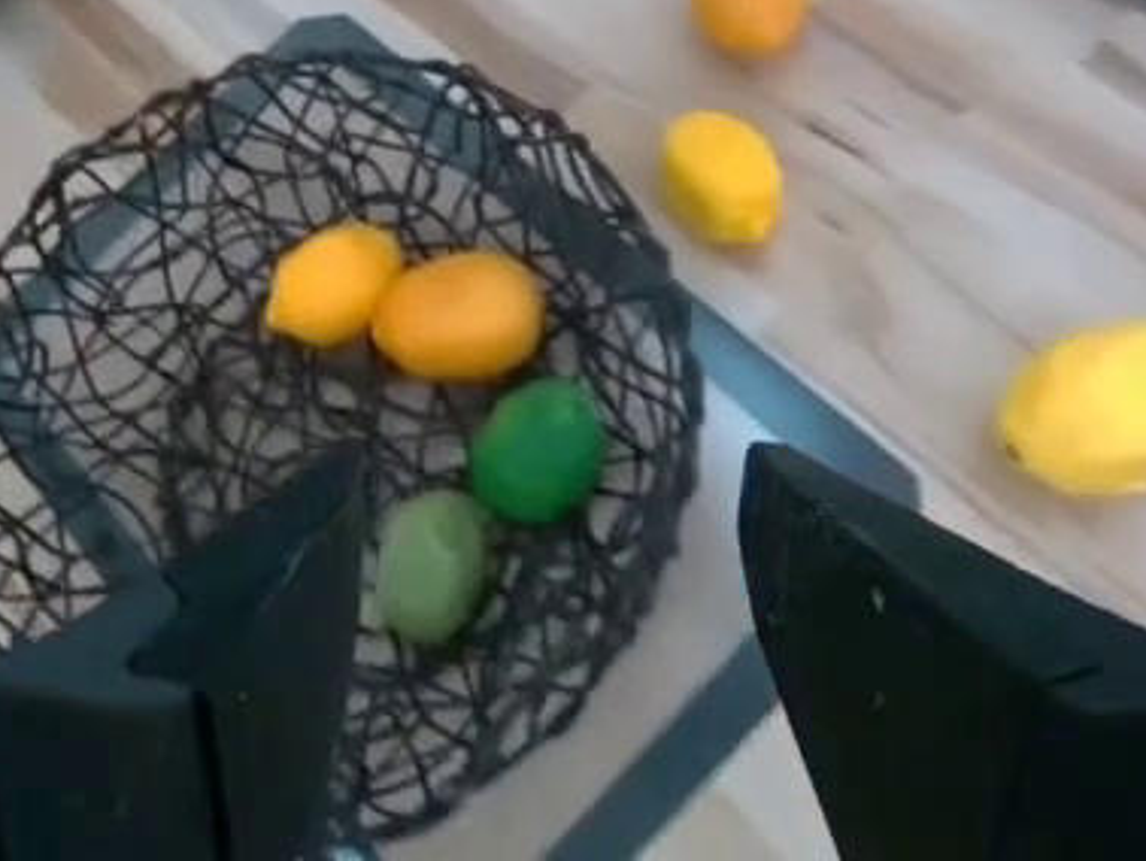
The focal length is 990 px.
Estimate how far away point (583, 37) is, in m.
0.524
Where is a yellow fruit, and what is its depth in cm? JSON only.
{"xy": [1126, 407], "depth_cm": 35.4}
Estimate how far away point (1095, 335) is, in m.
0.370
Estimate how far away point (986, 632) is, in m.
0.066
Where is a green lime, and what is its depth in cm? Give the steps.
Position in the image: (541, 438)
Edges: (538, 380), (538, 522)
Size in pixels = 522 − 380 = 142 px
Real size ≈ 5.8 cm
Distance = focal length × real size / size in pixels = 990 × 5.8 / 142 = 40.4 cm
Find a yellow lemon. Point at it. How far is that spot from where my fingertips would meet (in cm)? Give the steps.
Where the fingertips would meet: at (554, 491), depth ≈ 10.9 cm
Yellow lemon: at (338, 271), depth ≈ 45.0 cm
Forward = object depth − fingertip depth = 45.0 − 10.9 = 34.1 cm
Right of the fingertips ≈ -6.5 cm
Down from the fingertips ≈ -4.2 cm
Distance = √(forward² + right² + down²) = √(34.1² + (-6.5)² + (-4.2)²) = 35.0 cm
